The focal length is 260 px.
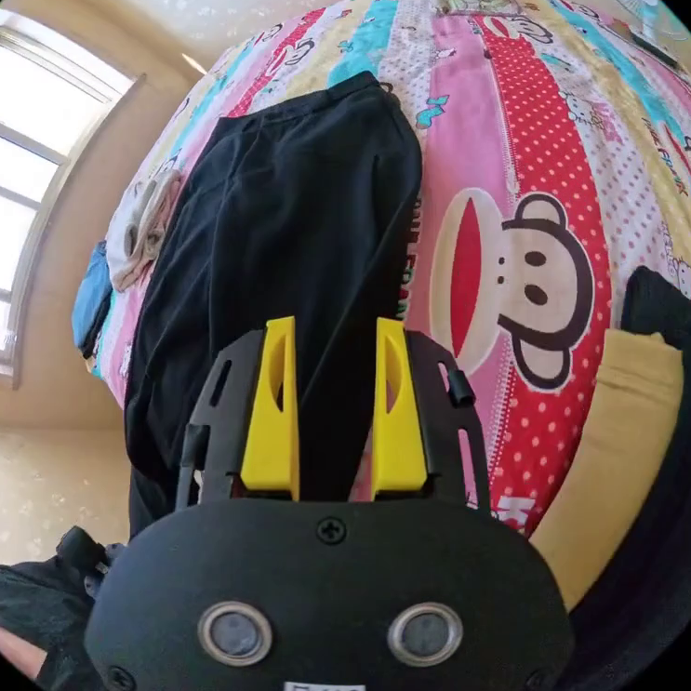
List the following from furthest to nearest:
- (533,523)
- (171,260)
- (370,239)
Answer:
(171,260) → (370,239) → (533,523)

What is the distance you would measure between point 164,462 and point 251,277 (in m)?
0.373

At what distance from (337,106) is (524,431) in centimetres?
55.4

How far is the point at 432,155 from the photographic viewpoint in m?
0.292

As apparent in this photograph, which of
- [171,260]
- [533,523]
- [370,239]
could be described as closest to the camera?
[533,523]

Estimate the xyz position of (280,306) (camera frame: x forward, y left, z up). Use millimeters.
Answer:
(319, 82, 49)

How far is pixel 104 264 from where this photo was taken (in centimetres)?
67.7

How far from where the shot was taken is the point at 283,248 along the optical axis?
12.91 inches

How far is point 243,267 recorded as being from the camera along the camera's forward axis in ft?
1.075

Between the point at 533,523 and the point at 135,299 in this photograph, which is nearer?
the point at 533,523

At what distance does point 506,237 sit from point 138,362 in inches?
26.00

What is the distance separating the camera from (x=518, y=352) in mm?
223

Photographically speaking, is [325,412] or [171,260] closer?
[325,412]

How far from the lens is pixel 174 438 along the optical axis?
37.1 cm

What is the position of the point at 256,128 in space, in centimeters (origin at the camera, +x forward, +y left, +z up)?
(40.2, 18.0, 44.3)

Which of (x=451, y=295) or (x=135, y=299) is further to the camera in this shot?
(x=135, y=299)

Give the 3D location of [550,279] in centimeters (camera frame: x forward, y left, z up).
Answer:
(21.8, -21.4, 6.5)

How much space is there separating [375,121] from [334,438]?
1.514ft

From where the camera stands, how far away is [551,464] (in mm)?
190

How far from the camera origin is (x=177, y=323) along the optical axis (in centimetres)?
37.4

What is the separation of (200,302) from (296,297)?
171 mm

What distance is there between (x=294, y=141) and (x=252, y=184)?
0.109 meters

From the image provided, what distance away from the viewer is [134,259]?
488mm
